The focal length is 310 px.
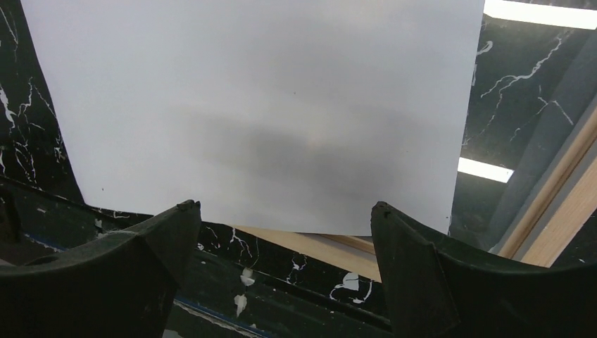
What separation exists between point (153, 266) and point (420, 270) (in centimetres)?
8.5

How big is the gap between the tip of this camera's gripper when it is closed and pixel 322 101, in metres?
0.08

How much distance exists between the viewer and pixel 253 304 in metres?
0.28

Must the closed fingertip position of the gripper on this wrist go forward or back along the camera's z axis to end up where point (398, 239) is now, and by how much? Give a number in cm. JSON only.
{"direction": "back", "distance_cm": 4.0}

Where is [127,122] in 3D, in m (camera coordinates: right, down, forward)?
(-0.138, -0.039, 0.243)

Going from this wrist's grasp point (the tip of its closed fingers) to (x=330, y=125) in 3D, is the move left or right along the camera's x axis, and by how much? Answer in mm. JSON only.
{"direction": "right", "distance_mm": 28}

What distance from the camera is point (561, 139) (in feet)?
0.54

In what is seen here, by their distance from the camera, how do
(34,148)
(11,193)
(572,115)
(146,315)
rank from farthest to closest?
1. (11,193)
2. (34,148)
3. (572,115)
4. (146,315)

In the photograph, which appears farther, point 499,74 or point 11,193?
point 11,193

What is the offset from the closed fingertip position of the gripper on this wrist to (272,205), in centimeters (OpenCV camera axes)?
(-1.3, 0.8, 8.3)

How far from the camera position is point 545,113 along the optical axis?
16.2cm

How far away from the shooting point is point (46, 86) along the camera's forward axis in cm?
25.3

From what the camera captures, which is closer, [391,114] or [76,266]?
[76,266]

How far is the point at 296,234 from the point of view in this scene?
8.95 inches

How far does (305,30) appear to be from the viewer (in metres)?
0.18

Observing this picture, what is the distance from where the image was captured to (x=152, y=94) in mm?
226

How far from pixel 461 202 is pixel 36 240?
0.44m

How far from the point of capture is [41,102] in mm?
262

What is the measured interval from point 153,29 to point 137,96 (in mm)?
52

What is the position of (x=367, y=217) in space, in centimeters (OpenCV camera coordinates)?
(4.8, 3.2, 21.4)

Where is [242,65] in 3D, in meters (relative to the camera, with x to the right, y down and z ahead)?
(-0.037, -0.070, 0.199)

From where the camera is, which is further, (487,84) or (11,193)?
(11,193)

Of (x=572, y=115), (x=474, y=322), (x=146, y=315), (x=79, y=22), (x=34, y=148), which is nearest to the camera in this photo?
(x=474, y=322)

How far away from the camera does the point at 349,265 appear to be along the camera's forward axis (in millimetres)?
214

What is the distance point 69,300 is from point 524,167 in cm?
21.3

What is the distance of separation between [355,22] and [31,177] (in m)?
0.34

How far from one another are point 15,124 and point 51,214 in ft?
0.32
